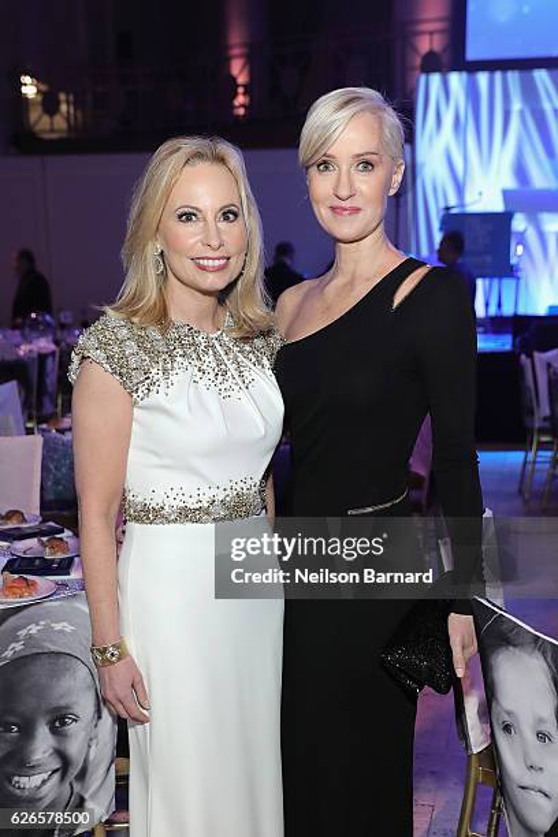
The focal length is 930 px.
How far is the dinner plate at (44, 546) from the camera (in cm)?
254.7
